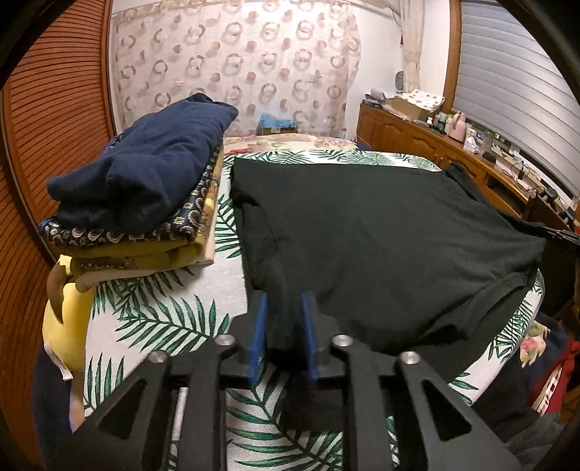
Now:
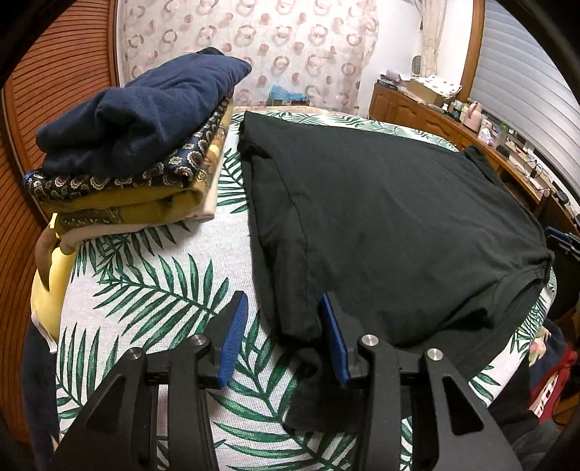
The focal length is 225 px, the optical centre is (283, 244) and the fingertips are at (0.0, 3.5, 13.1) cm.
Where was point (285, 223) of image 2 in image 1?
[271, 267]
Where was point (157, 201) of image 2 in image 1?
[166, 252]
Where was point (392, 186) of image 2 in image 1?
[370, 218]
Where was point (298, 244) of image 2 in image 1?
[282, 284]
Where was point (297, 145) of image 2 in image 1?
[282, 189]
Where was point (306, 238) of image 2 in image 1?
[288, 279]
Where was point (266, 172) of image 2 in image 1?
[255, 219]
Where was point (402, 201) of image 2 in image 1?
[379, 231]
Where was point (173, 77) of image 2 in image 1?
[167, 132]
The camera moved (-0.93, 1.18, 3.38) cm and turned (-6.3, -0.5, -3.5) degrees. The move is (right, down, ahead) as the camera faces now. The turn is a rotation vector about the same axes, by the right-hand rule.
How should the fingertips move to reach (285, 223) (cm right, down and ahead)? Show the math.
In image 1: (271, 267)
Lens distortion: small
Without the rotation = (271, 267) rotated by (6.3, 0.5, 3.5) degrees = (272, 241)
Parallax in y = 241 - 223 = 18 px
Pixels from centre = 241 - 244 = -3 px
Depth = (focal length × move down - pixels from centre × move ahead) / parallax = (225 × 1.18 - (-3) × 3.38) / 18 = (265.5 - (-10.14)) / 18 = 275.64 / 18 = 15.3 cm
Right of the camera = (x - centre x) × depth / focal length = (285 - 283) × 15.3 / 225 = 0.1 cm
Down from the camera = (y - centre y) × depth / focal length = (223 - 244) × 15.3 / 225 = -1.4 cm
Offset = (right, down, depth) - fingertips = (0.1, -1.4, 15.3) - (0.0, 3.5, 13.1) = (0.1, -4.9, 2.2) cm
If I closed now, would that point be between the fingertips? no
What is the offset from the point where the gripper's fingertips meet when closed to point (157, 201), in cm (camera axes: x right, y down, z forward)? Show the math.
In image 1: (166, 252)
Lens distortion: too large to triangulate
Depth by eye ≈ 13.6 cm
Right of the camera ≈ -8.7 cm
Down from the camera ≈ -3.0 cm
Offset = (right, down, depth) - fingertips = (-8.7, -3.0, 13.6) - (0.0, 3.5, 13.1) = (-8.7, -6.5, 0.5) cm
If I closed now, would that point be between the fingertips? no
